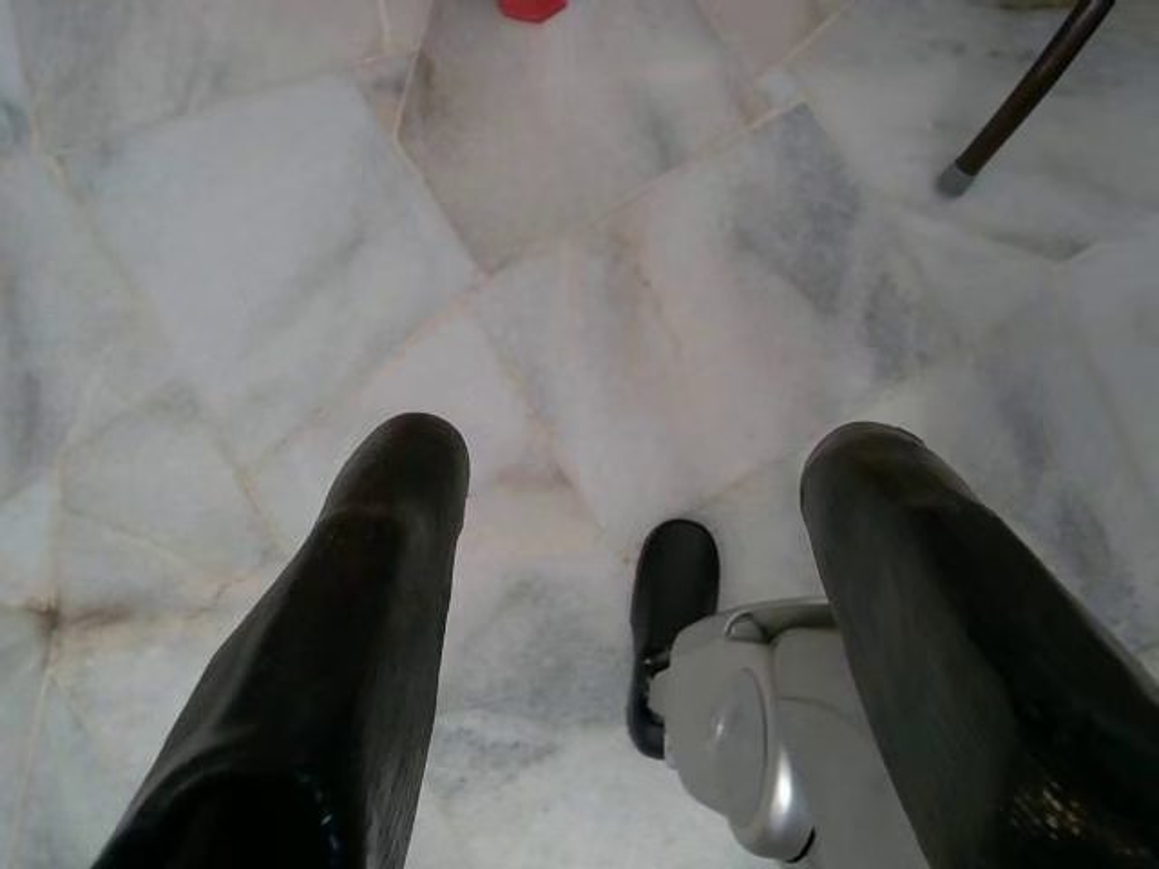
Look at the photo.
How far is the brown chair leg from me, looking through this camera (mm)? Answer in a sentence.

The depth is 534 mm.

